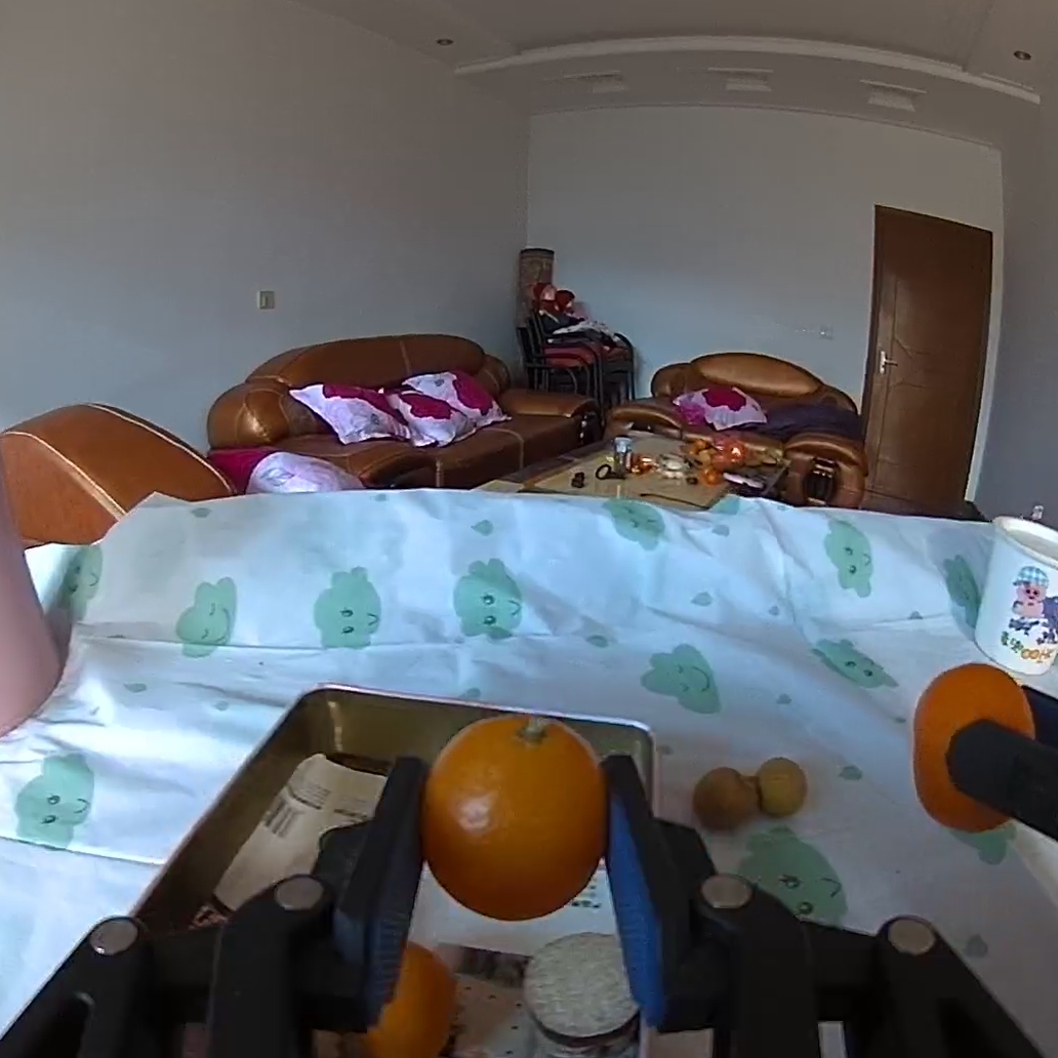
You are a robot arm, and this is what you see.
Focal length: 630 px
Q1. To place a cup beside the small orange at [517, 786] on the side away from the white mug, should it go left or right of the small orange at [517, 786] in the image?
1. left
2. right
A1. 1

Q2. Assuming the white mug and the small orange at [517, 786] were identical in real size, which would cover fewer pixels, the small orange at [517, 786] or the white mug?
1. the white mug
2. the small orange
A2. 1

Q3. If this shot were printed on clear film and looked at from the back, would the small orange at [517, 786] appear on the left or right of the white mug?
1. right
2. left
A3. 1

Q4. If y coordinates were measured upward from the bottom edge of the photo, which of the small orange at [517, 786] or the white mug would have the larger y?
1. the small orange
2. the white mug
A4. 2

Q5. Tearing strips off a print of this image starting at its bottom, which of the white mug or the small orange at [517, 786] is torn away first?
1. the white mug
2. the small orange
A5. 2

